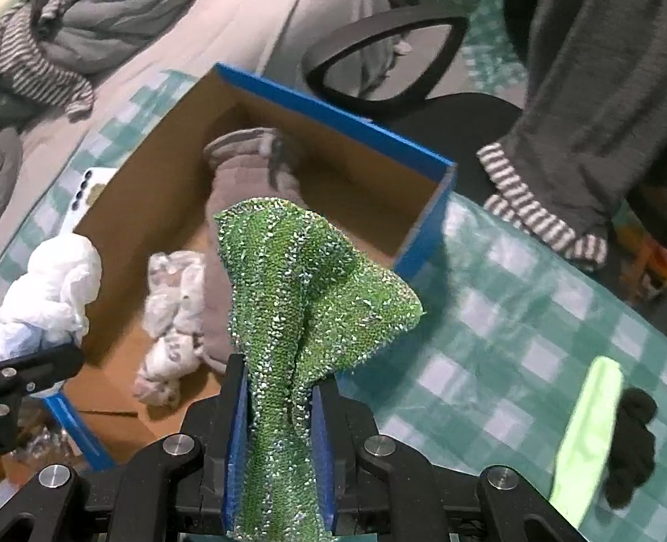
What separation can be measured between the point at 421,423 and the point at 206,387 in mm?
187

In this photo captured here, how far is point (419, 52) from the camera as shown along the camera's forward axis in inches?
51.55

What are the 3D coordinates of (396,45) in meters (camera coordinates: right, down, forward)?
(0.248, -0.801, 1.283)

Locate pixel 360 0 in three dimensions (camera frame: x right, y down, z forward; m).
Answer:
(0.101, -0.766, 0.971)

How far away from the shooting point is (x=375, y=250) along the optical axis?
348 millimetres

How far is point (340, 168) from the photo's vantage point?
0.350m

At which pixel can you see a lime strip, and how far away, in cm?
(584, 433), 26.4 cm

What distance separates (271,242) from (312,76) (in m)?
0.502

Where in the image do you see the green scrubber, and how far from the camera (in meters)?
[295,341], 0.115 meters

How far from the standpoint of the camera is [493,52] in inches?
49.16

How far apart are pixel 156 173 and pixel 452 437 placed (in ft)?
1.094

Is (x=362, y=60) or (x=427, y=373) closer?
(x=427, y=373)

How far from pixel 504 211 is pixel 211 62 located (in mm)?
706

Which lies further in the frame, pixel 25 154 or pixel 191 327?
pixel 25 154

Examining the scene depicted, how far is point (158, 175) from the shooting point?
0.329 meters

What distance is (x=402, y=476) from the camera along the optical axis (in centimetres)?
7.1

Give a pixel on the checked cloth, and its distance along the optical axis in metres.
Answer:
(525,315), 0.311 metres

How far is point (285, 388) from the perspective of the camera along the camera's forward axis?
0.111 meters

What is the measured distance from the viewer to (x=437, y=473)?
7.6cm

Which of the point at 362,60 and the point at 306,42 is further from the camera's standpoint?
the point at 362,60
